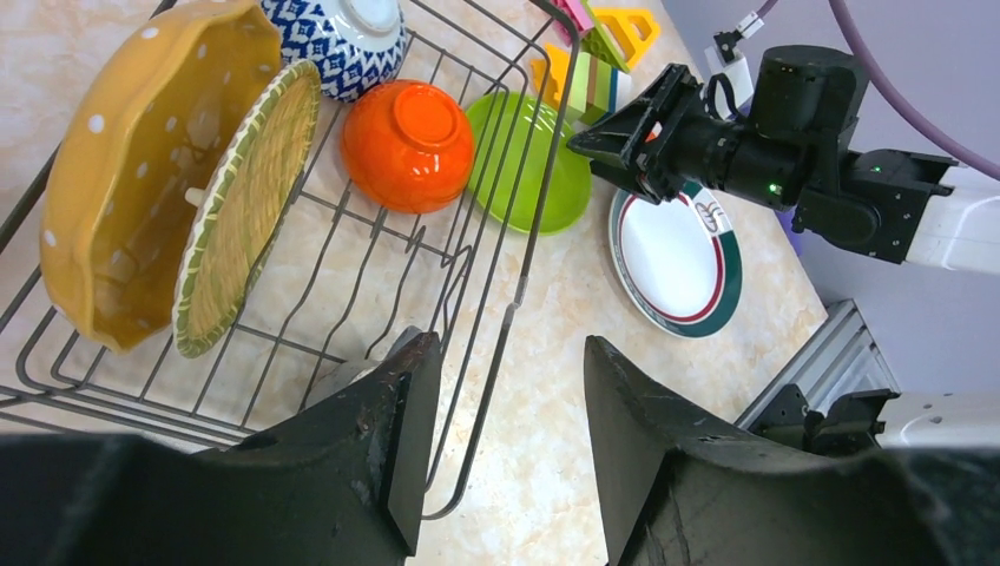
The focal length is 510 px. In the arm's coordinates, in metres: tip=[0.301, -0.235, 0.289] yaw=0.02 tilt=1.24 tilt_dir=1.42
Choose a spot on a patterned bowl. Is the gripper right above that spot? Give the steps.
Patterned bowl: at (344, 34)
Where the gripper would land: (340, 414)
Error right in the image ≈ -0.042 m
Error up in the image ≈ 0.260 m
Image right, in the arm's axes = (cos(yaw), sin(yaw)) = (cos(0.02), sin(0.02)) = (1.000, 0.020)
Image up, in the arm's axes = (-sin(yaw), cos(yaw)) = (-0.020, 1.000)
Move = error right × image right + error up × image up = -0.042 × (1.000, 0.020) + 0.260 × (-0.020, 1.000) = (-0.047, 0.259) m
Goal = tip + move = (0.301, -0.235) + (-0.047, 0.259) = (0.254, 0.024) m
Length of the move = √((-0.047)² + 0.259²) = 0.263 m
Lined up (within 0.02 m)? 0.263 ≥ 0.02, so no
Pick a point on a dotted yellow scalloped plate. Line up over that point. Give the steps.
Dotted yellow scalloped plate: at (189, 71)
Where the gripper would land: (340, 414)
Error right in the image ≈ -0.110 m
Error up in the image ≈ 0.122 m
Image right, in the arm's axes = (cos(yaw), sin(yaw)) = (cos(0.02), sin(0.02)) = (1.000, 0.020)
Image up, in the arm's axes = (-sin(yaw), cos(yaw)) = (-0.020, 1.000)
Move = error right × image right + error up × image up = -0.110 × (1.000, 0.020) + 0.122 × (-0.020, 1.000) = (-0.112, 0.120) m
Goal = tip + move = (0.301, -0.235) + (-0.112, 0.120) = (0.189, -0.115) m
Length of the move = √((-0.112)² + 0.120²) = 0.164 m
Lined up before the move (within 0.02 m)? 0.164 ≥ 0.02, so no
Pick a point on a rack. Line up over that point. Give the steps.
Rack: at (78, 388)
Where the gripper would land: (340, 414)
Error right in the image ≈ -0.157 m
Error up in the image ≈ 0.007 m
Image right, in the arm's axes = (cos(yaw), sin(yaw)) = (cos(0.02), sin(0.02)) = (1.000, 0.020)
Image up, in the arm's axes = (-sin(yaw), cos(yaw)) = (-0.020, 1.000)
Move = error right × image right + error up × image up = -0.157 × (1.000, 0.020) + 0.007 × (-0.020, 1.000) = (-0.157, 0.004) m
Goal = tip + move = (0.301, -0.235) + (-0.157, 0.004) = (0.144, -0.231) m
Length of the move = √((-0.157)² + 0.004²) = 0.157 m
Lined up before the move (within 0.02 m)? 0.157 ≥ 0.02, so no
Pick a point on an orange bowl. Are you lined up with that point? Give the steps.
Orange bowl: at (407, 152)
Where the gripper would land: (340, 414)
Error right in the image ≈ 0.014 m
Error up in the image ≈ 0.182 m
Image right, in the arm's axes = (cos(yaw), sin(yaw)) = (cos(0.02), sin(0.02)) = (1.000, 0.020)
Image up, in the arm's axes = (-sin(yaw), cos(yaw)) = (-0.020, 1.000)
Move = error right × image right + error up × image up = 0.014 × (1.000, 0.020) + 0.182 × (-0.020, 1.000) = (0.010, 0.182) m
Goal = tip + move = (0.301, -0.235) + (0.010, 0.182) = (0.311, -0.053) m
Length of the move = √(0.010² + 0.182²) = 0.182 m
Lined up (within 0.02 m)? 0.182 ≥ 0.02, so no
